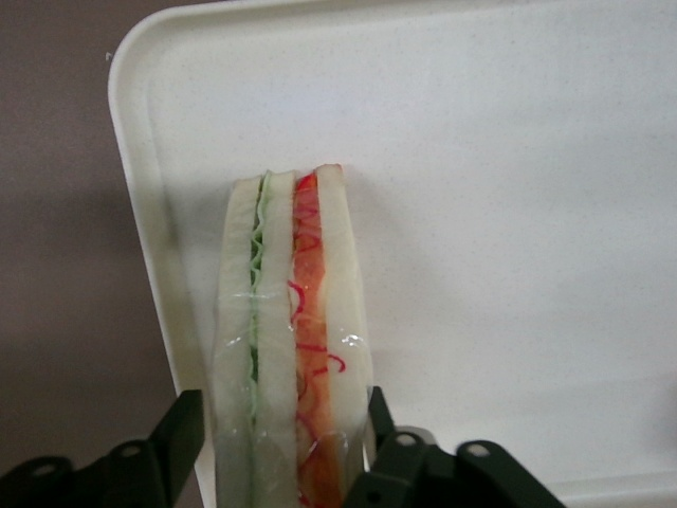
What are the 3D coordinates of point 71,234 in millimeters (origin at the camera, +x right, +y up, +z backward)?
(-126, 12, -191)

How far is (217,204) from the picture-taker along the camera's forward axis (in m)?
0.187

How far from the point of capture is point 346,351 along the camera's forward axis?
136 millimetres

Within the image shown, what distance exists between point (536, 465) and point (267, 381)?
17.6 centimetres

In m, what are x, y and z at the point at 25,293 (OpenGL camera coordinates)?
(-0.153, -0.017, -0.197)

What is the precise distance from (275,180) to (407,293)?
82 millimetres

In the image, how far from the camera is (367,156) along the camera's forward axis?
0.602ft

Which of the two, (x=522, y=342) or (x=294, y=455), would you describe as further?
(x=522, y=342)

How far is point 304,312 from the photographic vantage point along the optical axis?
139 mm

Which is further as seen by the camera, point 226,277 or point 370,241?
point 370,241

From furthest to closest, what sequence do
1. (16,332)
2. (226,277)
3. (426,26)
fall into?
(16,332), (426,26), (226,277)

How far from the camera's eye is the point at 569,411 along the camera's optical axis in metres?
0.215

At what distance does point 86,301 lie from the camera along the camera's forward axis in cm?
19.9

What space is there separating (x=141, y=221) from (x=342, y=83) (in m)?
0.108

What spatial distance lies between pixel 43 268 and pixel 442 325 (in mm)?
194

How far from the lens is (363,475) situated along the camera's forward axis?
9.2 cm

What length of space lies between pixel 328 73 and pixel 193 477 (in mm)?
218

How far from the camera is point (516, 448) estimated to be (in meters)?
0.220

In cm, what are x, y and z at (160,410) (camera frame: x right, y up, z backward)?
(-9.5, -7.9, -21.4)

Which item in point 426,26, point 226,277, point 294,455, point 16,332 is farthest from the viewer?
point 16,332

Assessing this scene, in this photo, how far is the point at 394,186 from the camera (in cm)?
18.7

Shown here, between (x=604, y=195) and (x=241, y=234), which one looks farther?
(x=604, y=195)

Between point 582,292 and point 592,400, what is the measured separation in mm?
61
